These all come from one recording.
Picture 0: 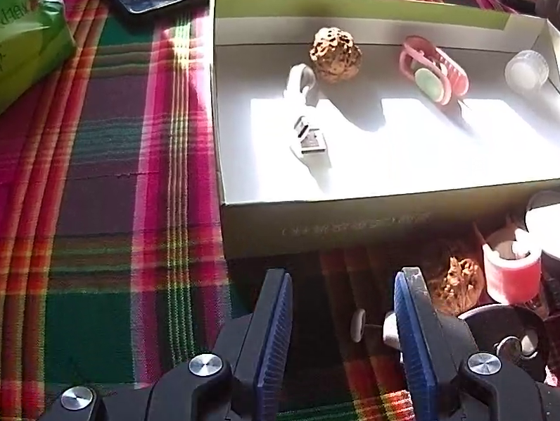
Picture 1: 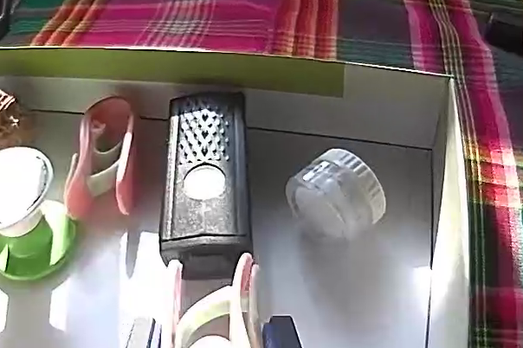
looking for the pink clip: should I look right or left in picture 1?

left

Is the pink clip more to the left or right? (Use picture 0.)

right

